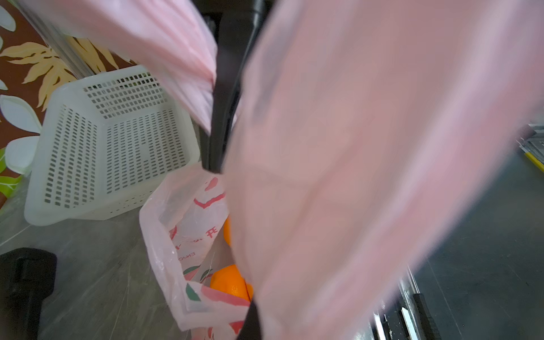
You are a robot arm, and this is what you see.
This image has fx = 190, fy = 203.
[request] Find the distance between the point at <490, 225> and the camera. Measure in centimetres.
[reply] The point at <490, 225> has a depth from the camera of 38.2 centimetres.
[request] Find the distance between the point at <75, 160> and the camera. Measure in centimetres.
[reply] The point at <75, 160> has a depth from the camera of 39.5 centimetres.
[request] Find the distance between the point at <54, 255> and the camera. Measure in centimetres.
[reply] The point at <54, 255> has a depth from the camera of 34.4 centimetres.
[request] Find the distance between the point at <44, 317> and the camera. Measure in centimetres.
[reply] The point at <44, 317> has a depth from the camera of 30.5 centimetres.
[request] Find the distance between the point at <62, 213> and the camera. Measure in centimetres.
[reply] The point at <62, 213> has a depth from the camera of 28.6 centimetres.
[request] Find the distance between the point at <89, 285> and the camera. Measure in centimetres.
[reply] The point at <89, 285> has a depth from the camera of 32.9 centimetres.
